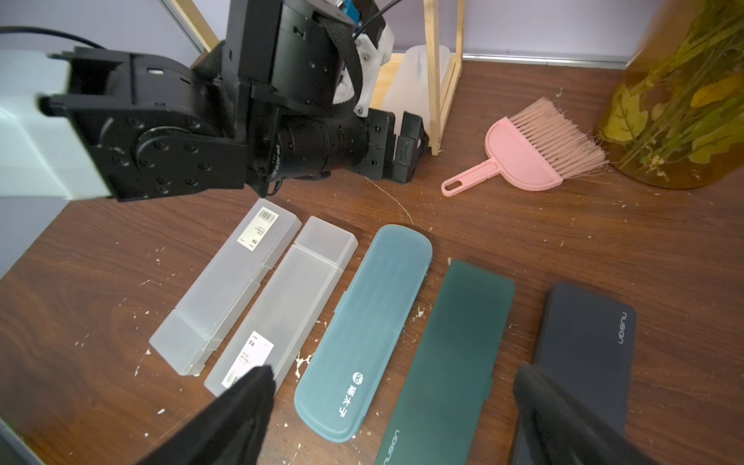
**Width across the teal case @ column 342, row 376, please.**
0.077m.

